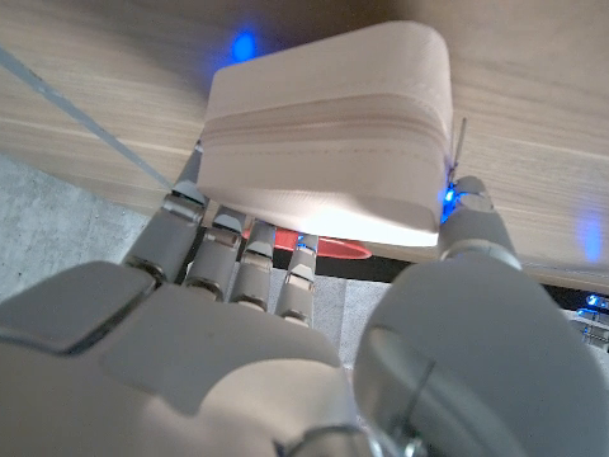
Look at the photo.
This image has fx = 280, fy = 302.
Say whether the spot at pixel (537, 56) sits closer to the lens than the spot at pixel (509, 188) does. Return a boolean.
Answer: true
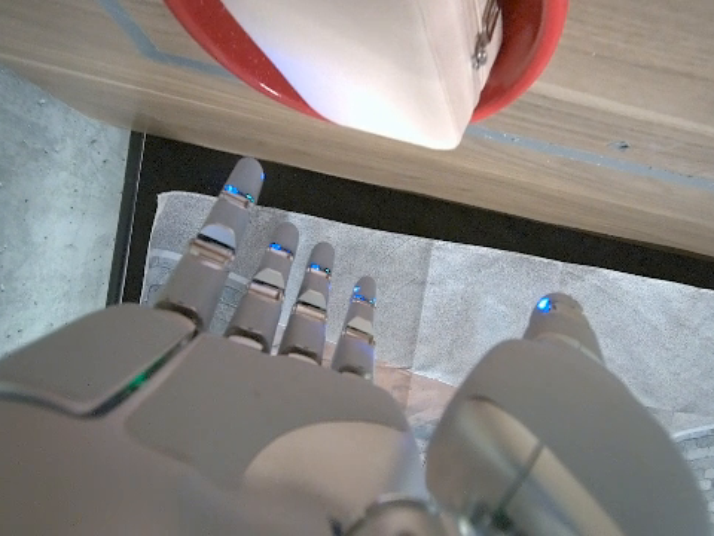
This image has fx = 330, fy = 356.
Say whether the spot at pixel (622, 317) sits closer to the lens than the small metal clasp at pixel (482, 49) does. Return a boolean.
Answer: false
